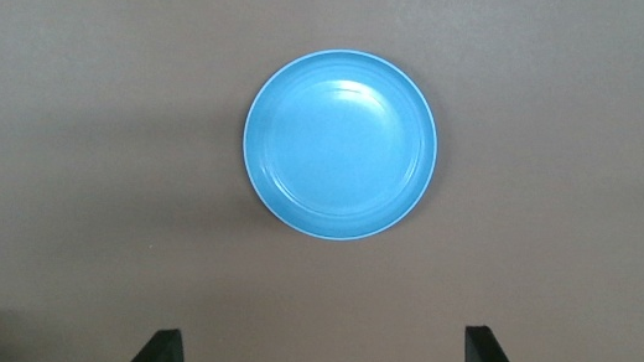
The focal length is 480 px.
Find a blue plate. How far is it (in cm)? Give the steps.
Position in the image: (342, 133)
Edge pixels: (244, 145), (436, 145)
Apparent size = 436 - 244 = 192 px
Actual size ≈ 19.7 cm
Depth = focal length × actual size / apparent size = 480 × 19.7 / 192 = 49.2 cm
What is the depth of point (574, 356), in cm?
56.1
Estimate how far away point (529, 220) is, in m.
0.529
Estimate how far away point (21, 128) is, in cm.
51.5
